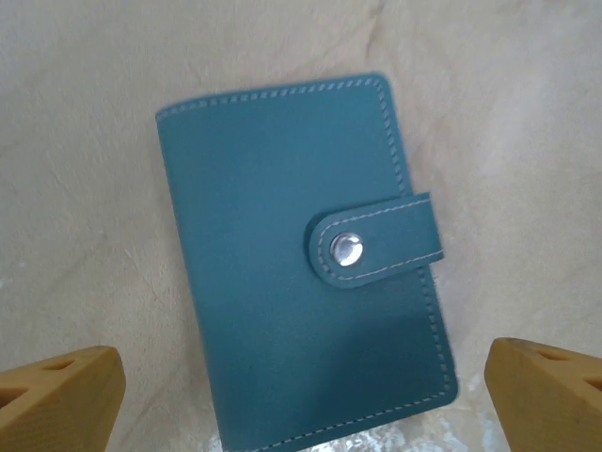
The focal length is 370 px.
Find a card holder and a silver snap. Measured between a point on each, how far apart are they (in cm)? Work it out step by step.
Card holder: pixel (301, 264), depth ≈ 10.8 cm
Silver snap: pixel (346, 249), depth ≈ 10.7 cm
Gap across the image ≈ 1.4 cm
Depth gap = 10.8 - 10.7 = 0.1 cm
Straight-line distance = sqrt(gap across the image^2 + depth gap^2) = sqrt(1.4^2 + 0.1^2) = 1.4 cm
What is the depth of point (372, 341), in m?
0.109
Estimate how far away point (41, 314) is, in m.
0.116
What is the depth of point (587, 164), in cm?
14.0
